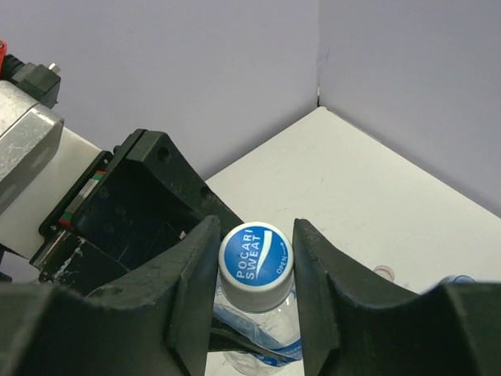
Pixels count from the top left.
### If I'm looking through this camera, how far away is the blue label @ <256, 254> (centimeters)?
13.9

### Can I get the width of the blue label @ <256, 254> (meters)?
0.025

